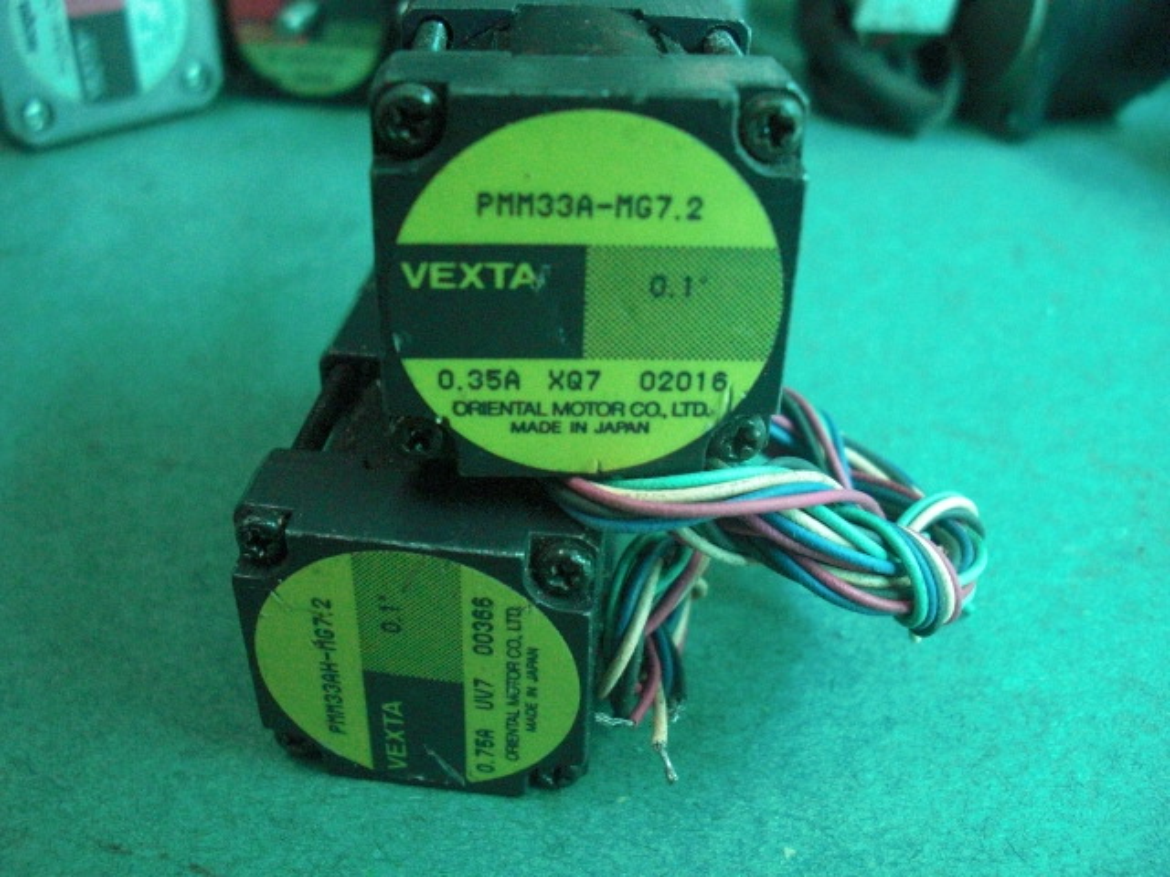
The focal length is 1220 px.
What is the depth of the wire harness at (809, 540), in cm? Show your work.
Endpoints: (597, 716), (975, 504)
Actual size ≈ 4.0 cm
Apparent size = √((975 − 597)² + (716 − 504)²) = 433 px
Distance = focal length × actual size / apparent size = 1220 × 4.0 / 433 = 11.3 cm
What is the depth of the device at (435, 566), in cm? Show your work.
Endpoints: (372, 284), (372, 778)
Actual size ≈ 4.9 cm
Apparent size = 778 − 284 = 494 px
Distance = focal length × actual size / apparent size = 1220 × 4.9 / 494 = 12.1 cm
